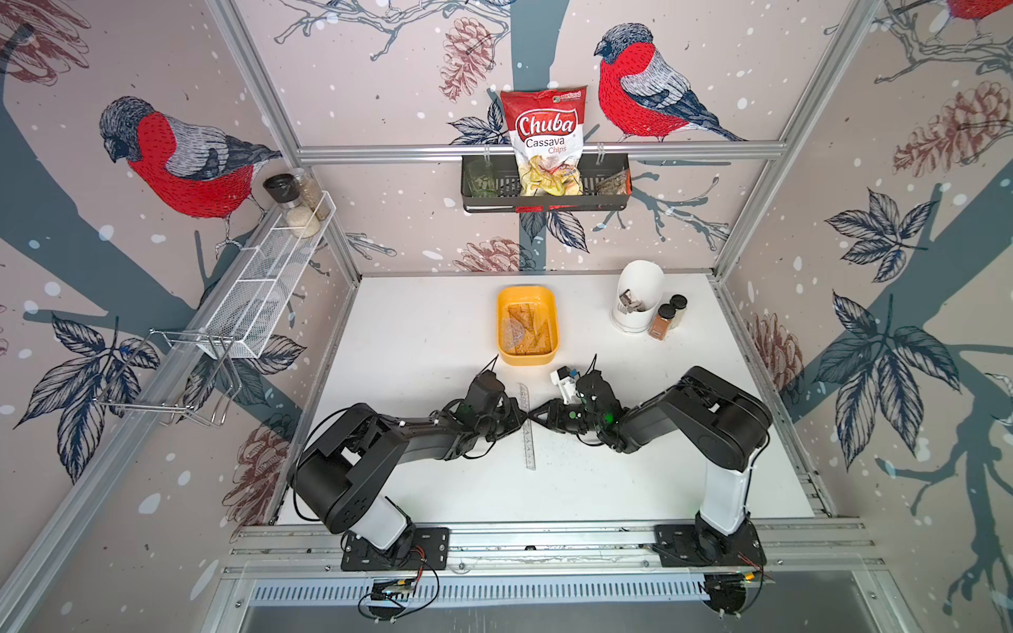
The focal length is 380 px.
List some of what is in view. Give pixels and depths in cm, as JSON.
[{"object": "pink flat set square", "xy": [514, 331], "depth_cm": 107.9}, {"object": "pink triangle set square", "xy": [537, 333], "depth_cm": 107.7}, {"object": "wire cup hanger rack", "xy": [174, 374], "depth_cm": 59.3}, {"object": "white utensil holder cup", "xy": [644, 279], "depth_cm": 102.3}, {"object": "black hanging basket", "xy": [488, 183], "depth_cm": 91.8}, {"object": "brown spice jar", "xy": [659, 329], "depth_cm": 103.5}]
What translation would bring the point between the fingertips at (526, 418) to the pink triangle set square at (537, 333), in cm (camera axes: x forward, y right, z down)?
17.0, 3.6, -18.7
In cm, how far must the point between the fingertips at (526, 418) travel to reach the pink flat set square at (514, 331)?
26.0
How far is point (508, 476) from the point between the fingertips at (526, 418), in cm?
13.5
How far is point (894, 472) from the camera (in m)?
0.71
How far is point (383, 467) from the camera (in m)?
0.46
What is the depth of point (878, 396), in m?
0.73
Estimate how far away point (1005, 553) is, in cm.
54.7
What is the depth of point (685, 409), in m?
0.53
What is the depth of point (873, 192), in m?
0.73
